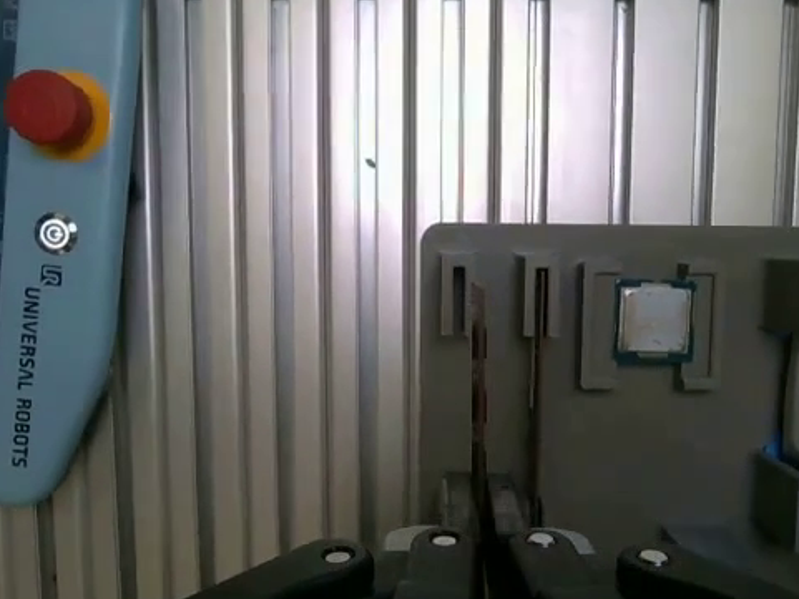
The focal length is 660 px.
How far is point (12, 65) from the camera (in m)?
0.27
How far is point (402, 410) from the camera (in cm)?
31.4
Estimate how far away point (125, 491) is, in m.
0.32
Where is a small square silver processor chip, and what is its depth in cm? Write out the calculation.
Pixel: (655, 309)
Endpoints: (652, 359), (655, 283)
Size in pixels = √((655 - 652)² + (359 - 283)²) = 76 px
Physical size ≈ 3.4 cm
Depth = focal length × physical size / size in pixels = 660 × 3.4 / 76 = 29.5 cm
